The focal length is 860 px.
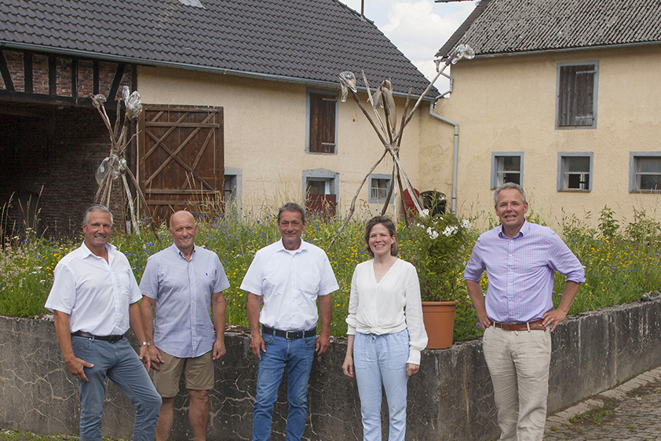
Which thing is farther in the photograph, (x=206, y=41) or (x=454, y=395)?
(x=206, y=41)

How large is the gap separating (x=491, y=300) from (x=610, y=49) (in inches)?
652

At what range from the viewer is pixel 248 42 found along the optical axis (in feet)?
61.6

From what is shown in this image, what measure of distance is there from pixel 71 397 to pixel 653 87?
16349 millimetres

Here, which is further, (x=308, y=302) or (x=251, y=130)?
(x=251, y=130)

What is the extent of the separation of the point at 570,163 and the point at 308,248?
54.8 ft

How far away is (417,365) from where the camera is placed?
17.4ft

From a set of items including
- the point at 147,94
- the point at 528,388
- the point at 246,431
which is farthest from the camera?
the point at 147,94

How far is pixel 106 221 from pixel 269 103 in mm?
13751

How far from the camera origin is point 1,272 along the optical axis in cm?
839

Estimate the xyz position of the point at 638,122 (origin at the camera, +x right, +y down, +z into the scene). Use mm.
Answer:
(7109, -2261, 19958)

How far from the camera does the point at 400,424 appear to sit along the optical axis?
539 cm

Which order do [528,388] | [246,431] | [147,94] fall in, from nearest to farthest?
[528,388] → [246,431] → [147,94]

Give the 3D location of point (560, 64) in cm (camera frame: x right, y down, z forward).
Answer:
(558, -379, 2108)

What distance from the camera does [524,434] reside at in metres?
5.26

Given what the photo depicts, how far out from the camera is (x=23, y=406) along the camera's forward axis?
748 centimetres

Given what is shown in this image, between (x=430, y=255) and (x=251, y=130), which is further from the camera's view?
(x=251, y=130)

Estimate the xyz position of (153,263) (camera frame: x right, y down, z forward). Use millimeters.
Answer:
(-1183, 289, 5777)

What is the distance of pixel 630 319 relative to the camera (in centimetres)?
843

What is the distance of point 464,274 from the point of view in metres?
5.67

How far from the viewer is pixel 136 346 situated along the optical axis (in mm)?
6989

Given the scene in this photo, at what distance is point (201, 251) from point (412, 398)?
176 cm

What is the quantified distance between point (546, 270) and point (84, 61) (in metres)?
12.0
